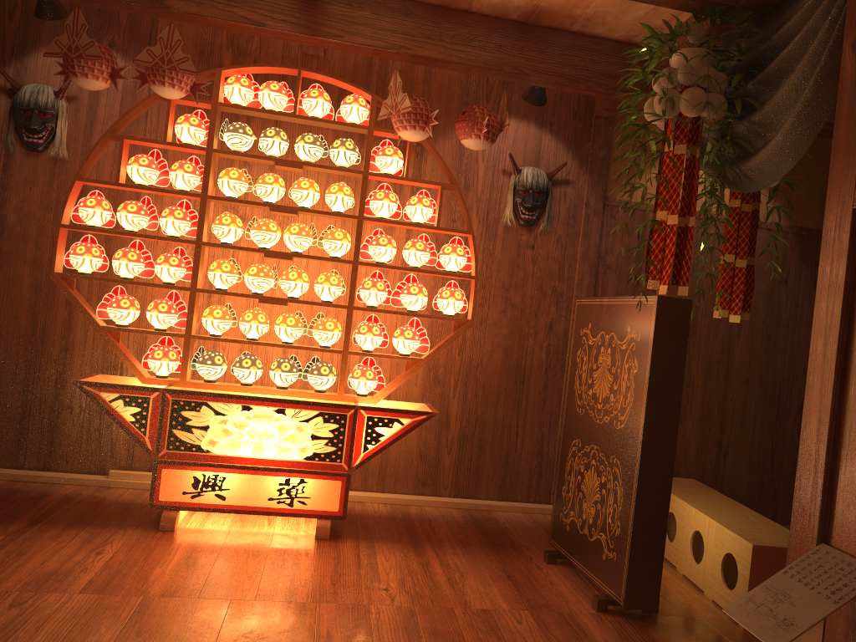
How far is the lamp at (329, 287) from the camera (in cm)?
362.5
